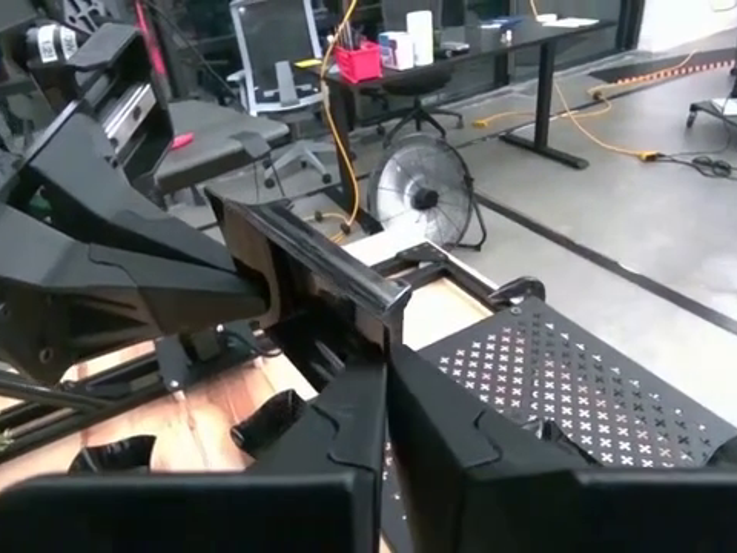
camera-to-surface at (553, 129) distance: 3.6 m
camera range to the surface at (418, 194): 2.2 m
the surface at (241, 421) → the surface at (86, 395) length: 0.2 m
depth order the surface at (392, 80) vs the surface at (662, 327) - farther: The surface at (392, 80)
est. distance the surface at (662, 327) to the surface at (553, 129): 2.2 m
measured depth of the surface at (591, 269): 2.2 m
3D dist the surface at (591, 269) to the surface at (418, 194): 0.8 m
